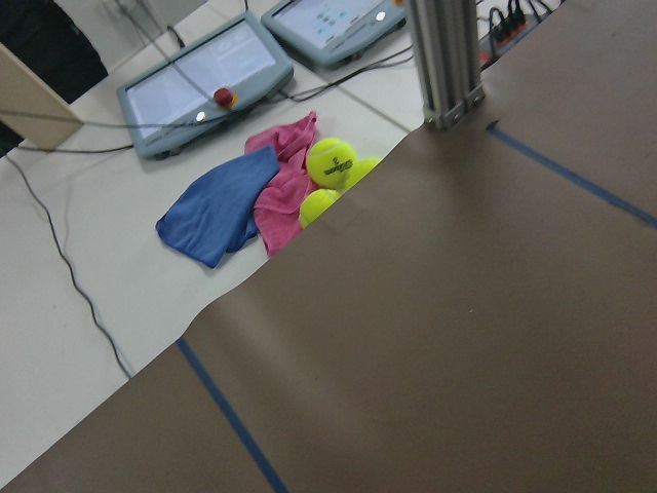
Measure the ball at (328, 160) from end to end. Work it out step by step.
Real span ≈ 6.8 cm
Endpoints: (318, 185), (339, 139)
Apparent span = √((339 - 318)² + (185 - 139)²) = 51 px
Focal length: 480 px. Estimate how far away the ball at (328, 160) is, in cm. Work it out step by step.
Distance = focal length · real span / apparent span = 480 · 6.8 / 51 = 64.0 cm
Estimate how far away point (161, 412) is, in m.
0.464
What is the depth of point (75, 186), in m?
0.853
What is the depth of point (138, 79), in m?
0.910
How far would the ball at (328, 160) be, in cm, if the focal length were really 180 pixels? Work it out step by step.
Distance = focal length · real span / apparent span = 180 · 6.8 / 51 = 24.0 cm
